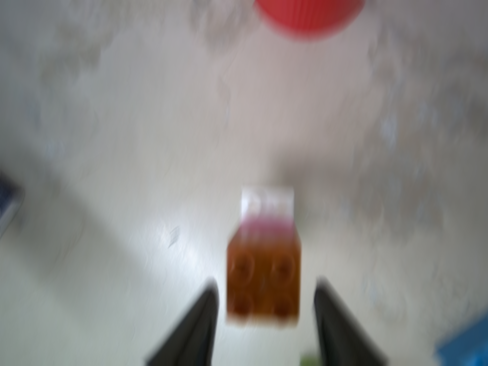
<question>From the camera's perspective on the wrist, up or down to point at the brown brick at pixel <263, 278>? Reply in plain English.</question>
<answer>Camera frame says up.</answer>
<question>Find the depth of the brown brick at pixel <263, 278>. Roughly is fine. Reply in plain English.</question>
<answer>Its depth is about 9 centimeters.</answer>
